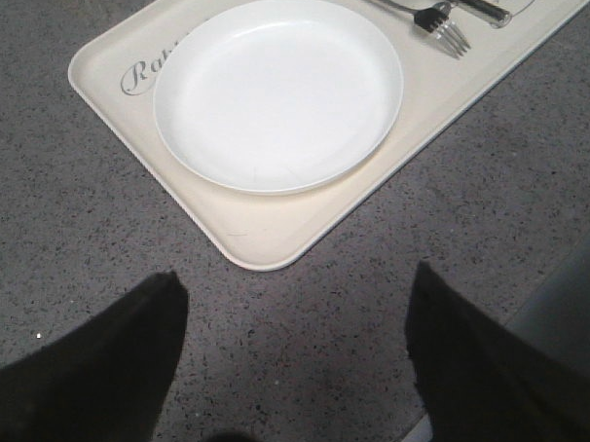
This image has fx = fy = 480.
Quick one: depth of point (262,420)? Use centimetres. -> 26.8 centimetres.
camera to point (318,321) distance pls
Use centimetres. -> 28.8 centimetres.
Which has more distance from the camera: point (119,25) or point (572,285)? -> Point (119,25).
